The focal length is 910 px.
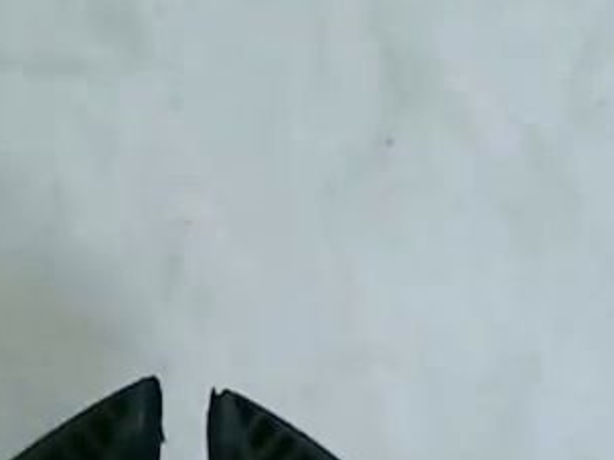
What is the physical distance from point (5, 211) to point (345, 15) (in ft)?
0.222

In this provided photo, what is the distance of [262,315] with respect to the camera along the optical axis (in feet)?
0.533

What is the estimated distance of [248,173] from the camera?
161 millimetres

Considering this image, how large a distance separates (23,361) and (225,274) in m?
0.039

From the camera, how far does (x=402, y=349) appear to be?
0.167 meters

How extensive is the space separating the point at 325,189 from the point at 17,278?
5.6cm

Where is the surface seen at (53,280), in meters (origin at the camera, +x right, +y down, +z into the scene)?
(-0.044, 0.009, 0.155)

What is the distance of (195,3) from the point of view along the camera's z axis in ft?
0.519

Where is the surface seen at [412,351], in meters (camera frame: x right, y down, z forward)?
(0.019, 0.022, 0.168)

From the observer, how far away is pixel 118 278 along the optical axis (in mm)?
157

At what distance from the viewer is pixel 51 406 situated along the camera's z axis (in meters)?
0.156

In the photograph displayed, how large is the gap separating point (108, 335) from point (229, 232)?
2.8cm

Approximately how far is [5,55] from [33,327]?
0.151 ft

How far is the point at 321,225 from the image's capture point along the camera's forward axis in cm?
16.4

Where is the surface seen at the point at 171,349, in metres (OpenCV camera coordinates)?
(-0.024, 0.021, 0.160)

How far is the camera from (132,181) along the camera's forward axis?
15.7 centimetres

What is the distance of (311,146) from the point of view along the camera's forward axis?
0.163 meters
